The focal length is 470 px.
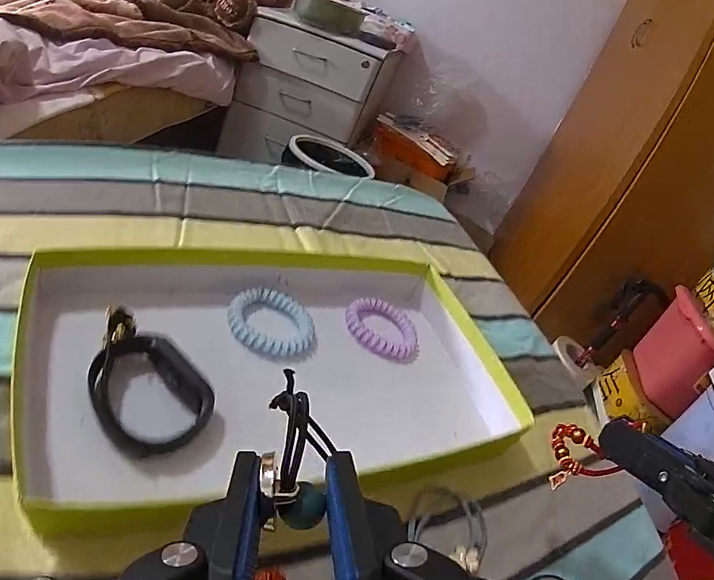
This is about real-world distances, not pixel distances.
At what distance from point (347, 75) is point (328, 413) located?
1.162 m

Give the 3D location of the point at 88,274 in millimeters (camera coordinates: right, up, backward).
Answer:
(-151, 12, -233)

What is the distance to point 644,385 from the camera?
873mm

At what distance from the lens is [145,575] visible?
2.45 inches

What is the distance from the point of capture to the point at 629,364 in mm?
926

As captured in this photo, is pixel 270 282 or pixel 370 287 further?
pixel 370 287

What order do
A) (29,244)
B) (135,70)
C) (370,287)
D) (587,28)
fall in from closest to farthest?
1. (29,244)
2. (370,287)
3. (135,70)
4. (587,28)

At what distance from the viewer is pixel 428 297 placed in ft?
1.170

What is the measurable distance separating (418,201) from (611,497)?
1.229 ft

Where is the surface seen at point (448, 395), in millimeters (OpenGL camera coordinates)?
(62, -69, -302)

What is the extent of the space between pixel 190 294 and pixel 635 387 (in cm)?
94.7

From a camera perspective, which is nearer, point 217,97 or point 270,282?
point 270,282

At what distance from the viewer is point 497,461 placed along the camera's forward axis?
0.276 metres

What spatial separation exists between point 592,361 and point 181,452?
3.510 ft

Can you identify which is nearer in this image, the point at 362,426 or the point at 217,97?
the point at 362,426

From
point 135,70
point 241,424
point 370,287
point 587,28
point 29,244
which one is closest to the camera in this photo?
point 241,424

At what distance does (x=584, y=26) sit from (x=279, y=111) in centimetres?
115.4

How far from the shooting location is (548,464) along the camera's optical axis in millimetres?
293

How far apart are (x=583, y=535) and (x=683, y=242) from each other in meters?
0.904

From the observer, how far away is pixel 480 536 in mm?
227

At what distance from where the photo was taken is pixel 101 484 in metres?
0.163

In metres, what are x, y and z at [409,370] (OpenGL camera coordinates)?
(0.035, -0.053, -0.303)

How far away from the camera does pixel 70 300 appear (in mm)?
229
